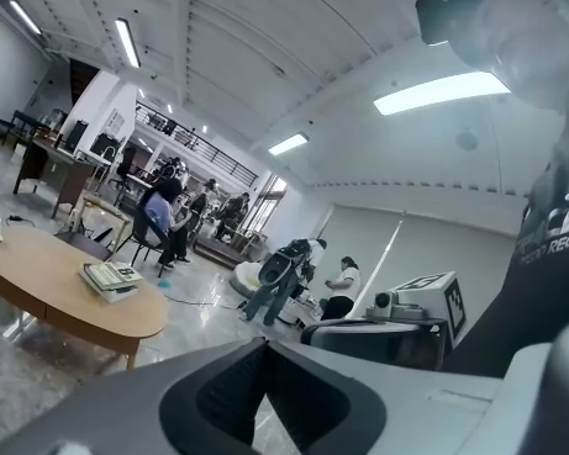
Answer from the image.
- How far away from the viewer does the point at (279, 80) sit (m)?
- Approx. 2.20m
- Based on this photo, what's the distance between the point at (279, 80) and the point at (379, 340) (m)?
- Approx. 2.91m
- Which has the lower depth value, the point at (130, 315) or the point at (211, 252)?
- The point at (130, 315)
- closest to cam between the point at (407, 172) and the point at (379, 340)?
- The point at (379, 340)
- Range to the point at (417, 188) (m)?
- Approx. 2.73m
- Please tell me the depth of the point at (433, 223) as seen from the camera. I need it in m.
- Approx. 2.50m
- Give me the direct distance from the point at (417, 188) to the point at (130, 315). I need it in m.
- Approx. 3.68m
